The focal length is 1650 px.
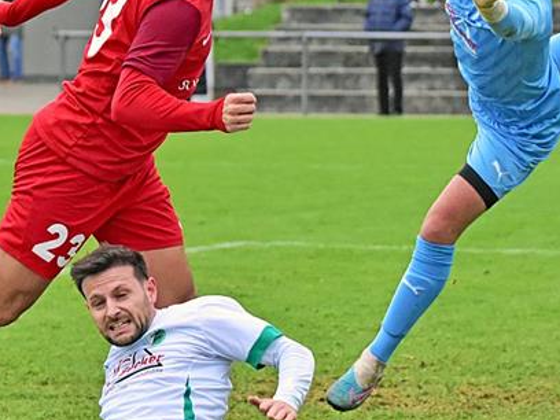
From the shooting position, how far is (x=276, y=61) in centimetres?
2586

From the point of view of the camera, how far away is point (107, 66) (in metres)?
5.70

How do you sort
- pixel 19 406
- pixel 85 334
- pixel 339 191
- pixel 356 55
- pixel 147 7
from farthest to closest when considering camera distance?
1. pixel 356 55
2. pixel 339 191
3. pixel 85 334
4. pixel 19 406
5. pixel 147 7

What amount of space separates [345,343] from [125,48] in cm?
295

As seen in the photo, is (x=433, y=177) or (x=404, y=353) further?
(x=433, y=177)

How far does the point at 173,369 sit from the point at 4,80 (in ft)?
88.9

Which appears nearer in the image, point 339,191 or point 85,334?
point 85,334

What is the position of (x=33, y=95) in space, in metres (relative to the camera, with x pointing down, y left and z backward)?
(-1.96, 4.21, -28.21)

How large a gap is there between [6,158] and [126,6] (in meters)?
11.5

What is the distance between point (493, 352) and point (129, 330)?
139 inches

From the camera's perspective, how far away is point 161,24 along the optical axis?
5.38 m

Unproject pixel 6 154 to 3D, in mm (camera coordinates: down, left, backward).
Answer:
(-580, 2857, -17234)

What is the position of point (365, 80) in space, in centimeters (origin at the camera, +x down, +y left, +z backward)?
(-194, -128, -2467)

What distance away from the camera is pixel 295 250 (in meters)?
11.3

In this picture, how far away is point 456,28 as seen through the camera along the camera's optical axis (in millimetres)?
6496

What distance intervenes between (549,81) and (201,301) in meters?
2.31

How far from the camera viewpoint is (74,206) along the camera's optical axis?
5686 millimetres

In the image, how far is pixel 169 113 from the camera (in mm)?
5175

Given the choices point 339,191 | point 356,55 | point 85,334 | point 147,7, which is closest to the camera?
point 147,7

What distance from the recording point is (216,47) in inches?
1057

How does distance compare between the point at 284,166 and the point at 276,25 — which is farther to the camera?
the point at 276,25

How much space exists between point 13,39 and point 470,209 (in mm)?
26223

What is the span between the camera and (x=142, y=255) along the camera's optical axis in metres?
5.34
